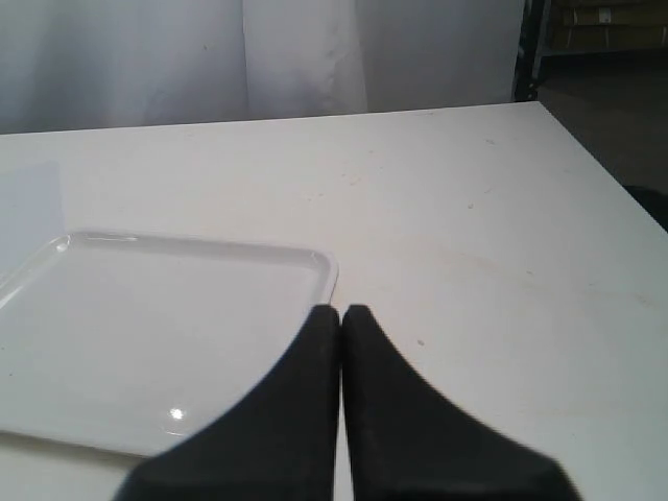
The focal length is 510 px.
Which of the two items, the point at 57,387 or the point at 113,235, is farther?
the point at 113,235

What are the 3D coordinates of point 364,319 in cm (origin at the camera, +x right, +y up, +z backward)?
(0.7, -1.9, -10.5)

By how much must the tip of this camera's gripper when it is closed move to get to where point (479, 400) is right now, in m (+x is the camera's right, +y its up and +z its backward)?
(0.088, -0.071, -0.195)

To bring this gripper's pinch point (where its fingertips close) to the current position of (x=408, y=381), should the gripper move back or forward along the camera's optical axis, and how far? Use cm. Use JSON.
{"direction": "back", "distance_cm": 3.8}

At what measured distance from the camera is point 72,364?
1.141 feet

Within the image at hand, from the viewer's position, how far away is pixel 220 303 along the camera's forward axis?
39.3cm

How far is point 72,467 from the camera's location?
28.9 cm

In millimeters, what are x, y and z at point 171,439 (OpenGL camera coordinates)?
(-92, -121, -297)

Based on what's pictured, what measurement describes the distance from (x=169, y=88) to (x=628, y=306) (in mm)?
667

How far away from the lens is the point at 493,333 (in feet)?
1.182

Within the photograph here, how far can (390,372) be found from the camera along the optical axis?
0.278 ft

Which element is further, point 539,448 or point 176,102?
point 176,102

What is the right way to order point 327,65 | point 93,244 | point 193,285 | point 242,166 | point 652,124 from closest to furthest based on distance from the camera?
point 193,285
point 93,244
point 242,166
point 327,65
point 652,124

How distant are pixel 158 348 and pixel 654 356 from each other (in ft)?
1.084

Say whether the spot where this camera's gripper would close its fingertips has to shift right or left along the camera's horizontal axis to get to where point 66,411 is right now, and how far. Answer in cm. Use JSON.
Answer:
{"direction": "left", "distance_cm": 16.4}

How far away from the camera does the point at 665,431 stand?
292 millimetres

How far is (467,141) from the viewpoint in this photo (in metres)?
0.622

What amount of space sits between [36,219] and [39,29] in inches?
14.98

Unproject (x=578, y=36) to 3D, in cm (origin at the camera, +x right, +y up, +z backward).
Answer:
(160.8, 126.2, -339.5)

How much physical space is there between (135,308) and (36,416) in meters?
0.099

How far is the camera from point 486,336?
0.358m

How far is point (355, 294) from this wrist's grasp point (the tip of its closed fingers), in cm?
27.9

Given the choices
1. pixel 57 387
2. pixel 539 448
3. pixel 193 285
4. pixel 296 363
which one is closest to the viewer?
pixel 296 363

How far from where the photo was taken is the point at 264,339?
360 mm

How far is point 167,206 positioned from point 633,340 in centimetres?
41.5

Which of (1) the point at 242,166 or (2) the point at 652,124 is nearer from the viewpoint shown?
(1) the point at 242,166

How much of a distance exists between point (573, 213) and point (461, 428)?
468mm
